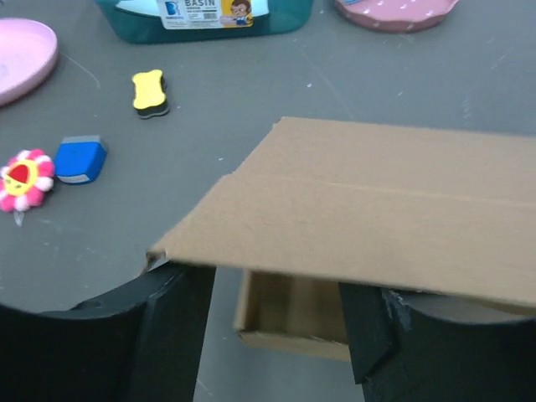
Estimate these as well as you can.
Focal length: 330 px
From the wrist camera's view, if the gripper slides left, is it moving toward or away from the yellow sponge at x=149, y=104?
toward
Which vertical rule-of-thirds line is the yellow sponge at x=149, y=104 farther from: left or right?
right
